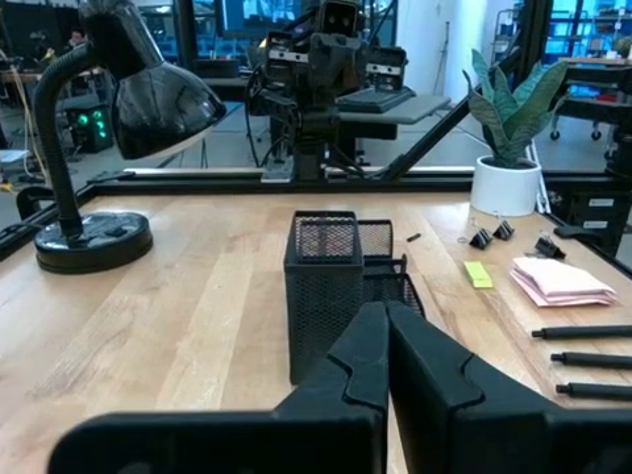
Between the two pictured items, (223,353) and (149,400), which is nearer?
(149,400)

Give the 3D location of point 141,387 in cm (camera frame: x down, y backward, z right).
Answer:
(11.3, -32.5, -13.0)

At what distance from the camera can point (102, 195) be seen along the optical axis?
741 mm

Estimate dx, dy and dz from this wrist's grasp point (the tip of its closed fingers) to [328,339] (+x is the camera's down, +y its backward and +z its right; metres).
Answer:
(0.054, -0.203, -0.007)

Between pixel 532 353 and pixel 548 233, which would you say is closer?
pixel 532 353

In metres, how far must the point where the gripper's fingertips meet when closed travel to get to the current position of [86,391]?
0.300

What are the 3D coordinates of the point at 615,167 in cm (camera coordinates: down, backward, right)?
(-12.7, -74.4, 54.9)

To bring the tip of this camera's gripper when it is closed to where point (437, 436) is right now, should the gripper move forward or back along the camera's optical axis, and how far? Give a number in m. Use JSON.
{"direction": "back", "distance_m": 0.043}

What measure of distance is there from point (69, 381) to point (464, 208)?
1.817ft

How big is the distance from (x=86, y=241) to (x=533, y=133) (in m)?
0.605

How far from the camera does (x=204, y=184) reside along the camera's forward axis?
745mm

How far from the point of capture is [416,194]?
73.1 centimetres

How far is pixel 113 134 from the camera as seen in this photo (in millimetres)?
471

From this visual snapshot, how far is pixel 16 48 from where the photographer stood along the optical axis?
381.6 centimetres

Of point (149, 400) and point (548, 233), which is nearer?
point (149, 400)

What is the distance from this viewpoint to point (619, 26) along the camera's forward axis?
3805 mm

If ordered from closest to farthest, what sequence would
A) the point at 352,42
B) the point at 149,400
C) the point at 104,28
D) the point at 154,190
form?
1. the point at 149,400
2. the point at 104,28
3. the point at 352,42
4. the point at 154,190

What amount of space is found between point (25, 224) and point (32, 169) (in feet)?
12.583

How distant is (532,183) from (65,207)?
0.625 m

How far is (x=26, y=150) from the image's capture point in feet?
12.678

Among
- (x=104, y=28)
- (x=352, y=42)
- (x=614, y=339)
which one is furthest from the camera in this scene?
(x=352, y=42)

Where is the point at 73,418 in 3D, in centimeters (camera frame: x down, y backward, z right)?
(12.5, -30.0, -16.6)

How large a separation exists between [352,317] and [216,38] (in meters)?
1.183

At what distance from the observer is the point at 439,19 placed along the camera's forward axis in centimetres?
465.1

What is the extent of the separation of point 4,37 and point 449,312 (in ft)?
15.418

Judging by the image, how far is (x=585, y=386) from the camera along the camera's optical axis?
0.983 ft

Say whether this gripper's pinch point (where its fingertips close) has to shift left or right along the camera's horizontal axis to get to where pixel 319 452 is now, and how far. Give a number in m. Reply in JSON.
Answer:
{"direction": "left", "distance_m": 0.017}
